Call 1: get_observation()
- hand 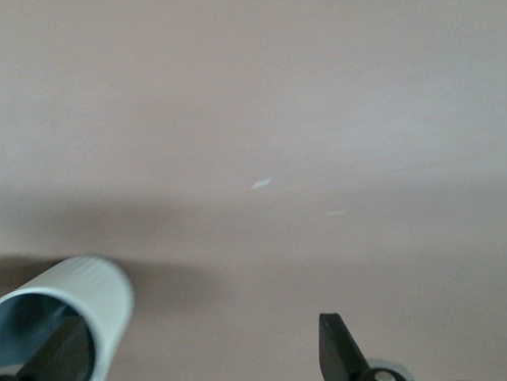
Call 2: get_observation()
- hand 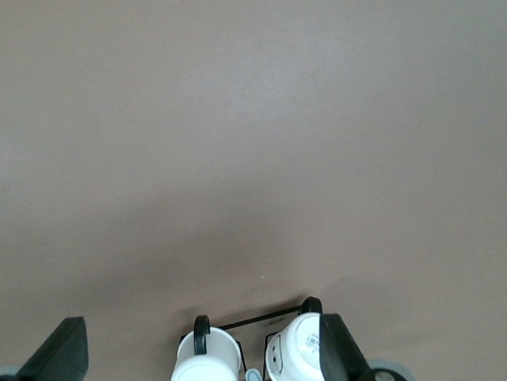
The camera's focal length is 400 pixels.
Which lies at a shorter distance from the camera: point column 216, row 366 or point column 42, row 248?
Checking point column 216, row 366 against point column 42, row 248, the one with less depth is point column 216, row 366.

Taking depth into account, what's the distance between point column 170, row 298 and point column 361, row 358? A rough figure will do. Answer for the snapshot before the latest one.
Measured point to point, point column 170, row 298 and point column 361, row 358 are 238 millimeters apart.

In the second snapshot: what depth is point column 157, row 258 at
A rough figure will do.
The range from the camera to point column 157, row 258 is 625 millimeters.

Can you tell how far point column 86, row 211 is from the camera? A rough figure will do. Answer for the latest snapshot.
Seen from the camera, point column 86, row 211 lies at a depth of 606 millimeters.

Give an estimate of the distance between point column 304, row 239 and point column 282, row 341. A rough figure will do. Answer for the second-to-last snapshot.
The estimated distance from point column 282, row 341 to point column 304, row 239 is 89 millimeters.

